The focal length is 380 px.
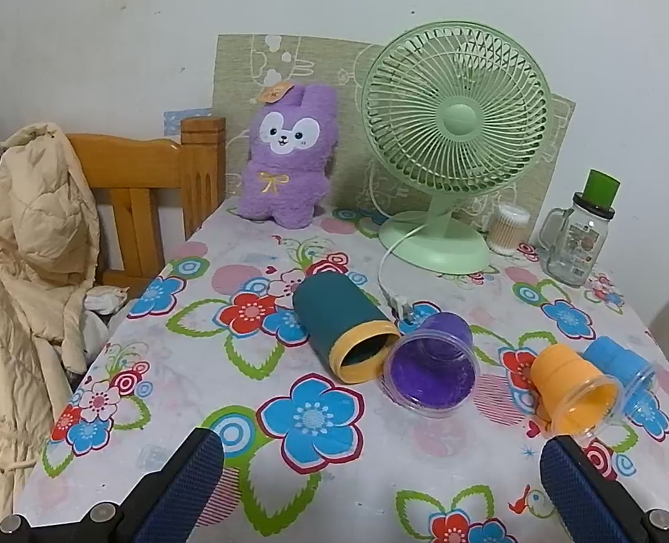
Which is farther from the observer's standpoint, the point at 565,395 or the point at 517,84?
the point at 517,84

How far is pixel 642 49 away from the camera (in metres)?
0.431

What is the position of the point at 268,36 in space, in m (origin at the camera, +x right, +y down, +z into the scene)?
(-0.115, -0.381, 0.527)

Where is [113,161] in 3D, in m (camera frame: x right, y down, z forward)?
(-0.408, -0.213, 0.601)

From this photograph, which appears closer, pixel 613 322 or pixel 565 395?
pixel 565 395

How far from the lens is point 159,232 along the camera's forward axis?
2.304 ft

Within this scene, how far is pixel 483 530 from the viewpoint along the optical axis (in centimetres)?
20.8

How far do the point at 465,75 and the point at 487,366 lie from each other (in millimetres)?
311

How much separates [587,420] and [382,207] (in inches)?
18.85

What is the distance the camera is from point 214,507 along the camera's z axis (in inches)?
8.42

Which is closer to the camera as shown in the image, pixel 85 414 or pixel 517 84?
pixel 85 414

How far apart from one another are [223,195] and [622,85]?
739 millimetres

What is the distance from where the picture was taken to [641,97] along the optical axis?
1.572 ft

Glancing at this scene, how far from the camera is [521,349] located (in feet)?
1.269

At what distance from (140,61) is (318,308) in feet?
1.888

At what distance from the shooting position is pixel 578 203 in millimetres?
490

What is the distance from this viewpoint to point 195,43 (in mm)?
535

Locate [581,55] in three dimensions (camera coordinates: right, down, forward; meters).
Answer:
(0.394, -0.386, 0.472)

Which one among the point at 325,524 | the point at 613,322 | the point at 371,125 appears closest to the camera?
the point at 325,524

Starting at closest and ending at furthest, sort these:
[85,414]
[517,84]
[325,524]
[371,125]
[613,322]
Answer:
1. [325,524]
2. [85,414]
3. [517,84]
4. [371,125]
5. [613,322]

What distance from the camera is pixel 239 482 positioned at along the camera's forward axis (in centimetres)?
23.3

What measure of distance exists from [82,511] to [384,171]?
612mm

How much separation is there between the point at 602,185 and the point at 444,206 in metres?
0.251
